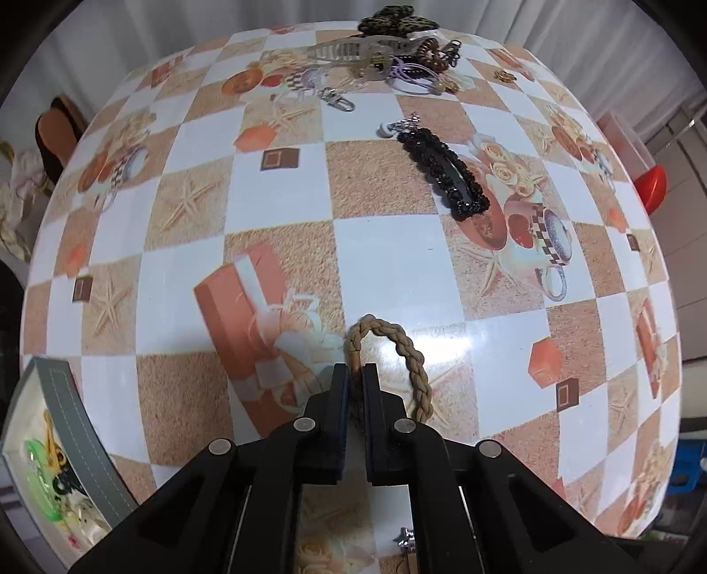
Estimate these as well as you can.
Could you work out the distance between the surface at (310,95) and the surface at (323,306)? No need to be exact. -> Estimated: 0.18 metres.
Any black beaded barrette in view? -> yes
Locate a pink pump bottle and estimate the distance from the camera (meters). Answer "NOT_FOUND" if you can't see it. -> NOT_FOUND
